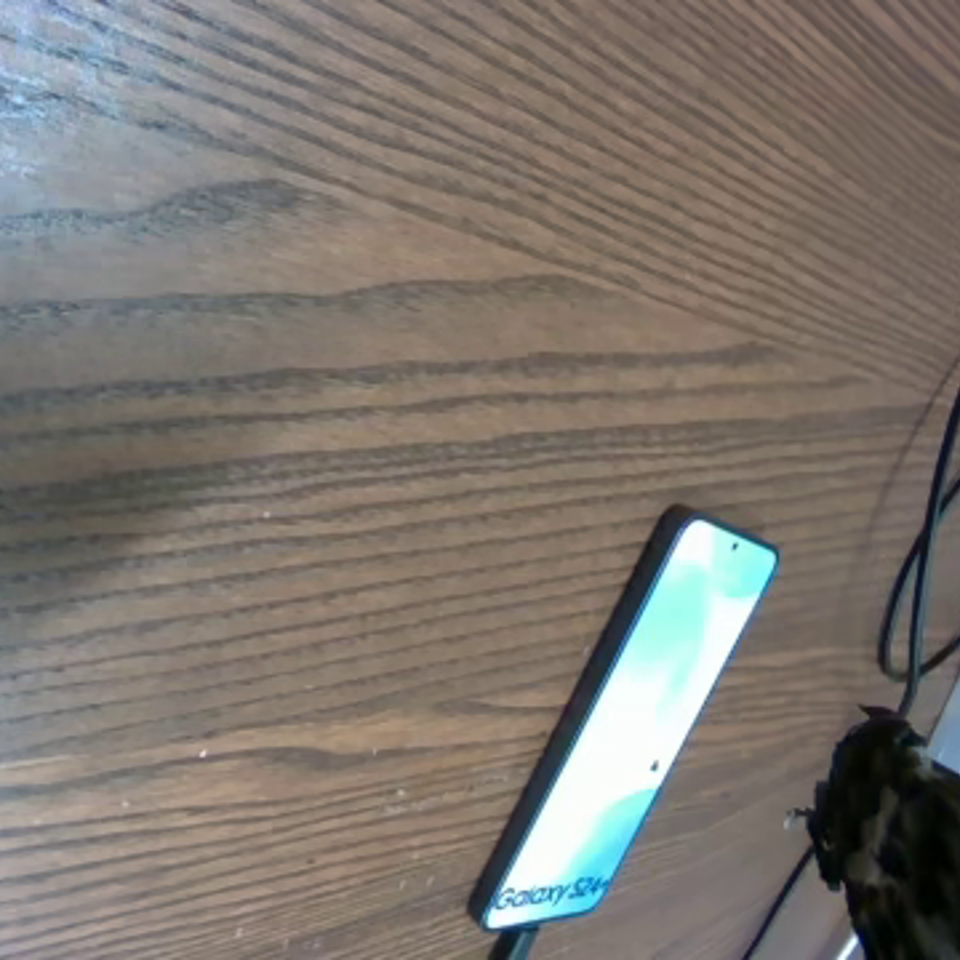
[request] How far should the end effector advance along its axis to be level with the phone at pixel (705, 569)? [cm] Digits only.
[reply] 17.1
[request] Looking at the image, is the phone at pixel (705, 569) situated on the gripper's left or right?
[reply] right
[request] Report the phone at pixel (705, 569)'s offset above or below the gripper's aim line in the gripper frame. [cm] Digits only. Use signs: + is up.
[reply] -7.8
